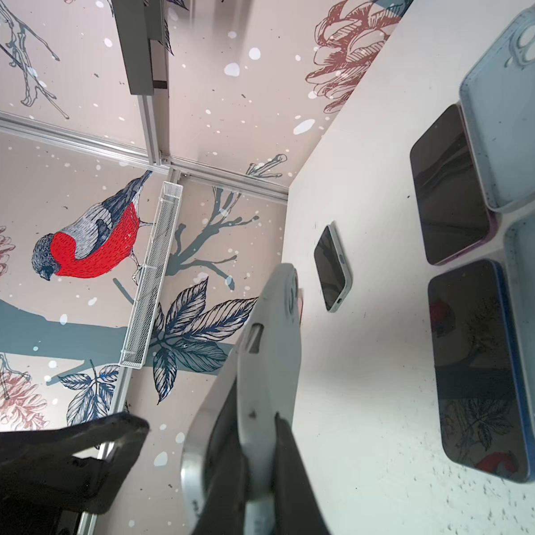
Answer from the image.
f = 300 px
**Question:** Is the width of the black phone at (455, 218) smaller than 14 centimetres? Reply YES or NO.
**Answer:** YES.

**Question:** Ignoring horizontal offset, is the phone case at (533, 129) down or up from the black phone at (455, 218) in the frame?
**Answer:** up

